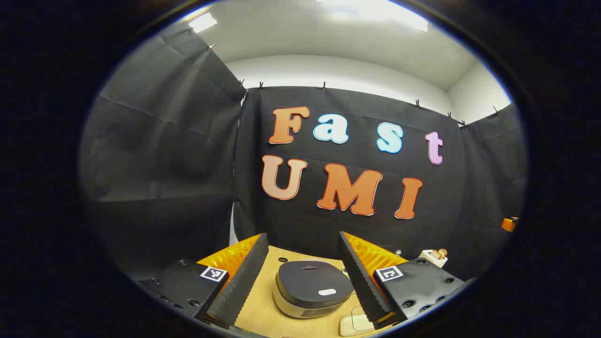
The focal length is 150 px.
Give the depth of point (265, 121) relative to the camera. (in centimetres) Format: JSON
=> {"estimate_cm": 104.2}
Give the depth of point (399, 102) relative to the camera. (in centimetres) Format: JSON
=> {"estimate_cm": 85.0}
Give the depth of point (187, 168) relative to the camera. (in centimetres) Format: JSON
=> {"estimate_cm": 62.5}
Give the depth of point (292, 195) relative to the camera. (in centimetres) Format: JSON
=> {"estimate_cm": 94.7}
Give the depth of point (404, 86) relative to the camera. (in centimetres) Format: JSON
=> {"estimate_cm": 98.8}
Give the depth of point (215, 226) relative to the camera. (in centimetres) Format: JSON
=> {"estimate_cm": 85.1}
